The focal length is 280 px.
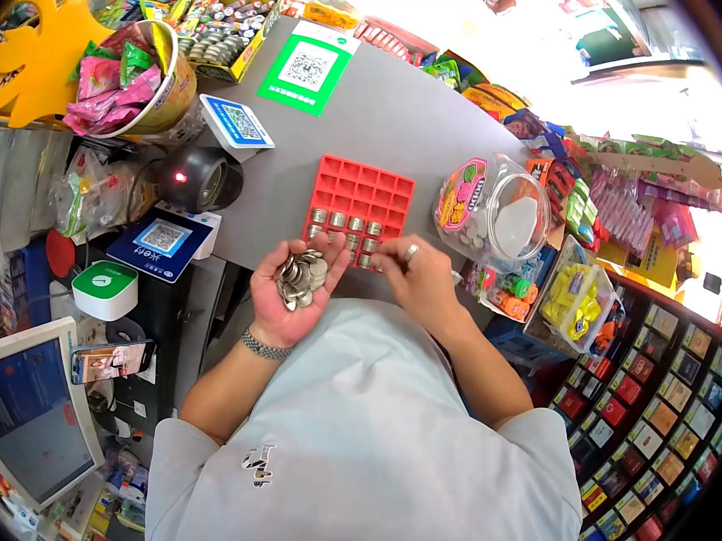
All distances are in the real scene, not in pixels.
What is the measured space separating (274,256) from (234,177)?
17.3 cm

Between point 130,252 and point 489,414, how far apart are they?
1.941 feet

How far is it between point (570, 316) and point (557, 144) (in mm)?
385

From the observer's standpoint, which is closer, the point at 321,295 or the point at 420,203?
the point at 321,295

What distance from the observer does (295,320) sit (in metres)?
0.332

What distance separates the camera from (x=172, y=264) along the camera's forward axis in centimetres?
30.3

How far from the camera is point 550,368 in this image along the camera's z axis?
843mm

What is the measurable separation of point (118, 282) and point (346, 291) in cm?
38.6

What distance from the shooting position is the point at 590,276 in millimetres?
387

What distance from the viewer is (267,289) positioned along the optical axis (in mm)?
318

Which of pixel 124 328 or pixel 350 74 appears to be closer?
pixel 124 328

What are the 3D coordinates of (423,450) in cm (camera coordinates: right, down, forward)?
(5.7, 15.4, 19.8)

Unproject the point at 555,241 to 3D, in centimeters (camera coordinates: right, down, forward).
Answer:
(37.5, -5.6, 43.3)

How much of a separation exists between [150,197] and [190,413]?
351 mm

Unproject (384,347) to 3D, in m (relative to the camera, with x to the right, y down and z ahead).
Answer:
(0.030, 0.096, 0.336)

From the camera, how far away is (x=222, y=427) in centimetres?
31.3

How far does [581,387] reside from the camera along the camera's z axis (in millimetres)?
552

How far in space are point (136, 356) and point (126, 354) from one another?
0.069 ft

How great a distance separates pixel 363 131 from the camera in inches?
16.86

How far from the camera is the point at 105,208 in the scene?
0.781 feet
